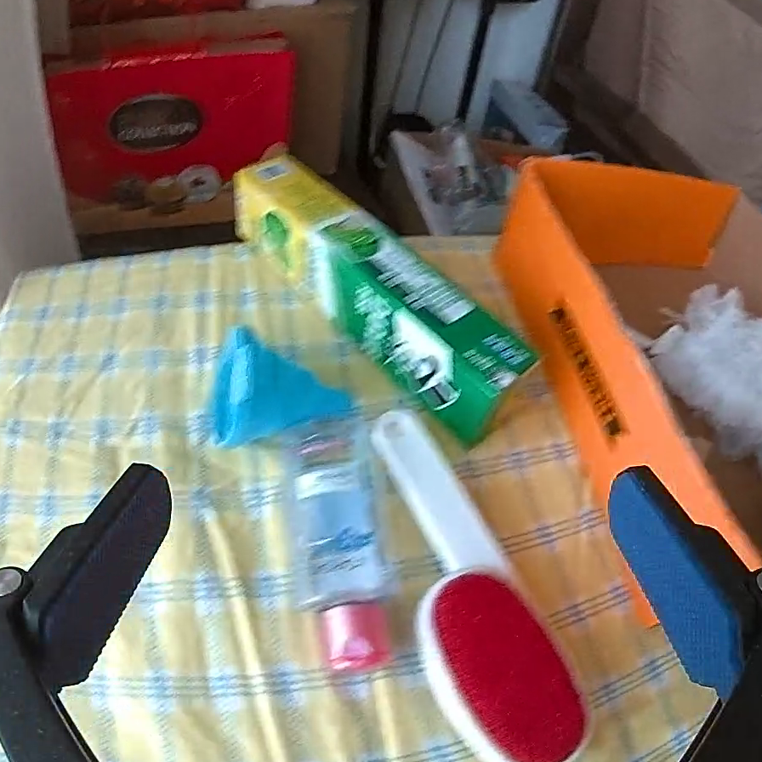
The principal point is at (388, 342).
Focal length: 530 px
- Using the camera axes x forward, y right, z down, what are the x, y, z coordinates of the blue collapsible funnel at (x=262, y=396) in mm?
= [249, -61, 37]
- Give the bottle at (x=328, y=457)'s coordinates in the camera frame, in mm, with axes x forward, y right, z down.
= [239, -27, 64]
